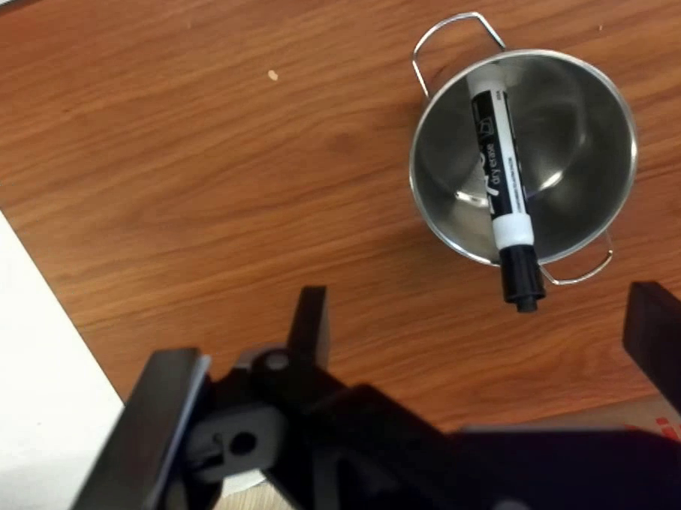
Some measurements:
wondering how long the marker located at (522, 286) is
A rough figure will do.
12 cm.
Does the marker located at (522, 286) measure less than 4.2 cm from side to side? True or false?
True.
